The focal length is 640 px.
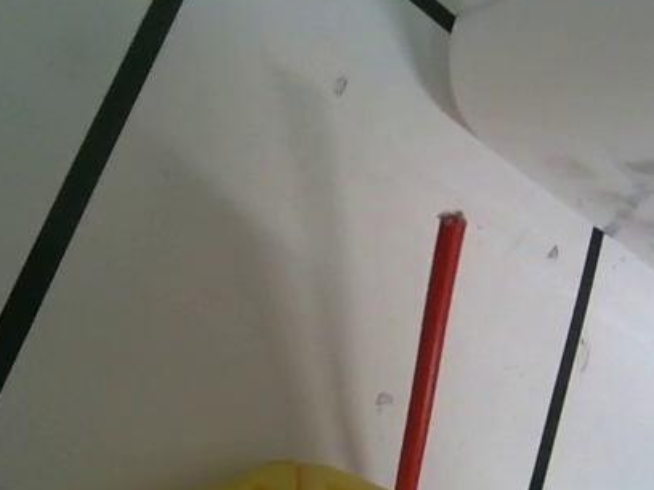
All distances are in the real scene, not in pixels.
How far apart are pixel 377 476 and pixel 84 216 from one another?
0.062m

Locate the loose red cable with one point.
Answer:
[428,343]

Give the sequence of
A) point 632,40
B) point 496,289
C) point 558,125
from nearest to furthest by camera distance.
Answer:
point 632,40, point 558,125, point 496,289

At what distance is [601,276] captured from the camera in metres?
0.139

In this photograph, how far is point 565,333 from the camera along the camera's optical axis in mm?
131

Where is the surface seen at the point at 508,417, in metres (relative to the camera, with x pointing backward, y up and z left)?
(-0.121, -0.033, -0.034)

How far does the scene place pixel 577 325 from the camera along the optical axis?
0.134m

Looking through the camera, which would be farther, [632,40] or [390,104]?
[390,104]

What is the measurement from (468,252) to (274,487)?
2.28 inches

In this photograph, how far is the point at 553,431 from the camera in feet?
0.418

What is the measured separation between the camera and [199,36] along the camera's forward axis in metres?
0.092

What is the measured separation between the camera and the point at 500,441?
119mm

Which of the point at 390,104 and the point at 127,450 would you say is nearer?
the point at 127,450

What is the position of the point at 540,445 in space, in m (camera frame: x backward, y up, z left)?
(-0.125, -0.039, -0.042)

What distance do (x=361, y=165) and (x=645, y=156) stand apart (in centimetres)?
4.1

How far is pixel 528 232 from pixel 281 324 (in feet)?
0.189

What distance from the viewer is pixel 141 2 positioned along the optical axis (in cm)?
8.8

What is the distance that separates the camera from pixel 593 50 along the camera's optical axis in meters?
0.081
